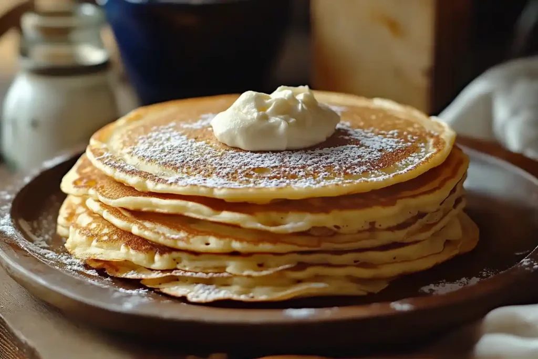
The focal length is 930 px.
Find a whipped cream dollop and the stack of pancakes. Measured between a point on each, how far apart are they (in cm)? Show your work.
Whipped cream dollop: pixel (275, 120), depth: about 41.7 cm
Stack of pancakes: pixel (267, 204), depth: about 38.0 cm
Offset in the image plane: about 3.7 cm
Depth offset = 41.7 - 38.0 = 3.7 cm
Straight-line distance = sqrt(offset in the image plane^2 + depth offset^2) = sqrt(3.7^2 + 3.7^2) = 5.2 cm
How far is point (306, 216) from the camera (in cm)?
37.1
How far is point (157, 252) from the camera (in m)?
0.384
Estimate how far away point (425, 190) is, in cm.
39.4
